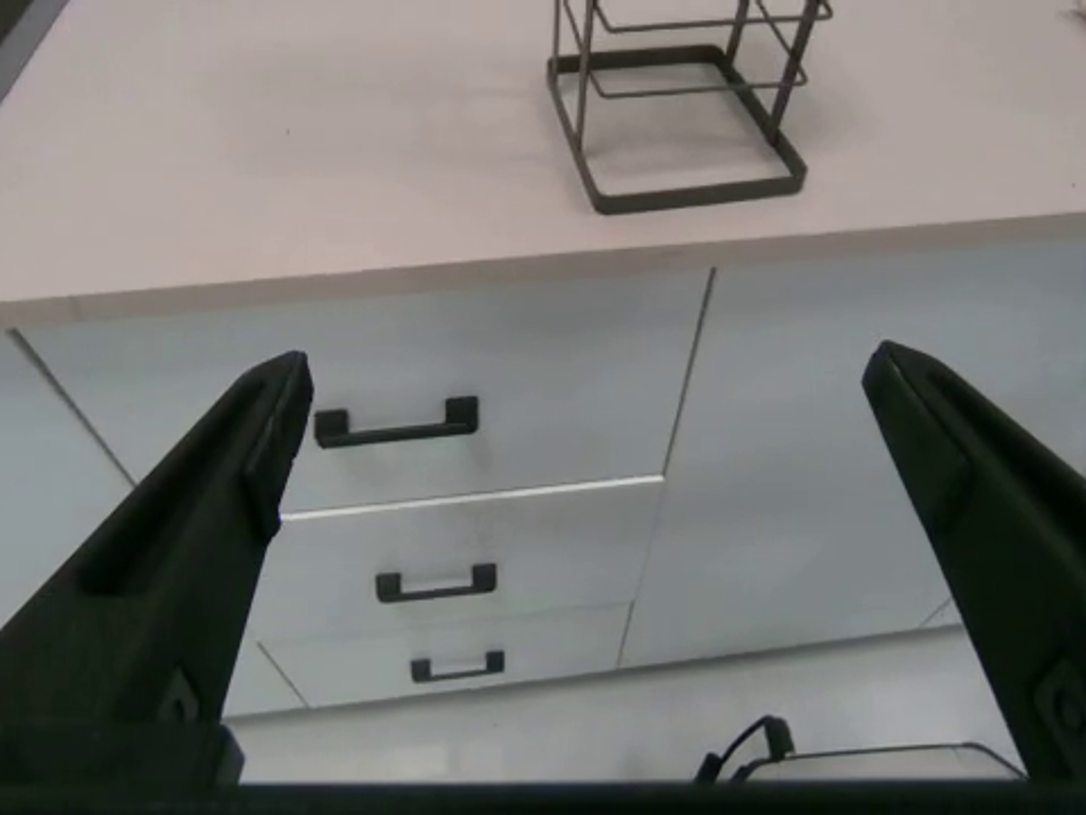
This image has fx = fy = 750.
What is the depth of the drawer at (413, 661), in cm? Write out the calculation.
True size ≈ 35.3 cm
Endpoints: (289, 675), (622, 638)
Size in the image = sqrt((622 - 289)^2 + (675 - 638)^2) = 335 px
Depth = focal length * true size / size in the image = 750 * 35.3 / 335 = 79.0 cm
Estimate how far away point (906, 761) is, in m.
0.92
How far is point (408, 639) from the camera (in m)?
0.73
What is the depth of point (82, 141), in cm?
44.4
